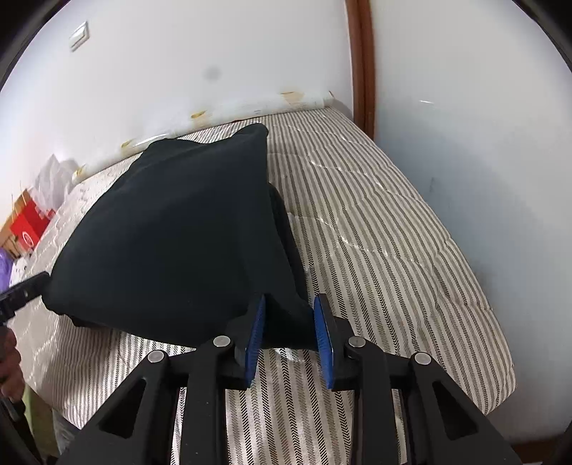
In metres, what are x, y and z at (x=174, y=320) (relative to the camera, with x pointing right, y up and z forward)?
(-0.074, -0.049, 0.123)

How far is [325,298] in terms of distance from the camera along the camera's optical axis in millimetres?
110

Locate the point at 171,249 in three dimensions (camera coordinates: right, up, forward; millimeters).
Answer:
(-88, -4, 148)

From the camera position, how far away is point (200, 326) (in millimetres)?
123

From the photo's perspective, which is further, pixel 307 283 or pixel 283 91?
pixel 283 91

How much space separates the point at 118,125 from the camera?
471mm

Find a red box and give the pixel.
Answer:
[27, 227]

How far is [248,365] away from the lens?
69 mm

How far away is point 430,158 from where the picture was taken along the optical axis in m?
0.331

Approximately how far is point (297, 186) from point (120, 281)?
8.16 inches

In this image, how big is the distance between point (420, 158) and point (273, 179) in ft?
1.012

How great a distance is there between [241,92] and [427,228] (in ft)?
1.832

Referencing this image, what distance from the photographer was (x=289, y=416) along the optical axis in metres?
0.101

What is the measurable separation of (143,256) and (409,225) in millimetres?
237

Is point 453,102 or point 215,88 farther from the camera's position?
point 215,88

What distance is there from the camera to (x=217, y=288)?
13.3 cm

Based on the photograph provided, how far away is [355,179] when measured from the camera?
0.829 ft

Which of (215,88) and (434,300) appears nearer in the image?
(434,300)
